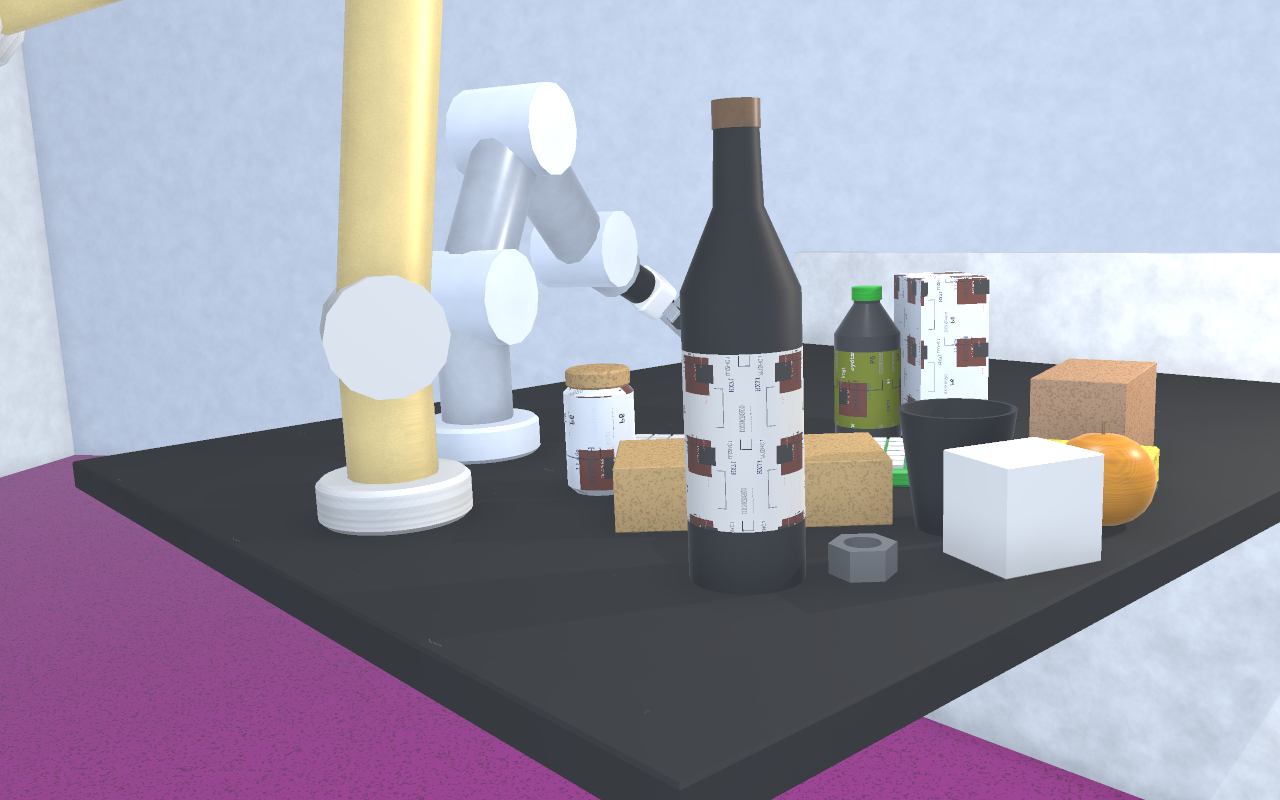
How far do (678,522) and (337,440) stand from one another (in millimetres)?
541

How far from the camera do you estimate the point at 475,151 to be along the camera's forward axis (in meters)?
1.13

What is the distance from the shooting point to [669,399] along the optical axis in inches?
55.11

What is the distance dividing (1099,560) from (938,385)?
13.83 inches

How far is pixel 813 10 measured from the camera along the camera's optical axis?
3.33 m

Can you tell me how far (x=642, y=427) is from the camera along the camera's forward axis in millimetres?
1227

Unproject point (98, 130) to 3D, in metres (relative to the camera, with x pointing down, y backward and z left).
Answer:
(-0.970, -3.988, 1.949)

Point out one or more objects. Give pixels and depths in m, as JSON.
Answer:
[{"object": "bottle", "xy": [867, 368], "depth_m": 1.086}]

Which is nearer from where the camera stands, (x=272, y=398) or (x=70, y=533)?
(x=70, y=533)

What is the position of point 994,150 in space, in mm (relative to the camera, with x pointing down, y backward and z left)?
(-738, -3276, -1048)

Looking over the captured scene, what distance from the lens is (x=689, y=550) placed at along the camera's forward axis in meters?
0.71

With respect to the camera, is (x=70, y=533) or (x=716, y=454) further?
(x=70, y=533)

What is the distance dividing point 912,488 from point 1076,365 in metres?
0.30

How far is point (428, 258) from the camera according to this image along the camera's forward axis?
86.4cm

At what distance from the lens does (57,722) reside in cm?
193.5

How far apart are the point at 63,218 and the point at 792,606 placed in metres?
4.16

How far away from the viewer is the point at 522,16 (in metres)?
3.54

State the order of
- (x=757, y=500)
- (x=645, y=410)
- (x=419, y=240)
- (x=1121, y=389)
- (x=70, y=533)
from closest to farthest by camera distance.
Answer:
1. (x=757, y=500)
2. (x=419, y=240)
3. (x=1121, y=389)
4. (x=645, y=410)
5. (x=70, y=533)
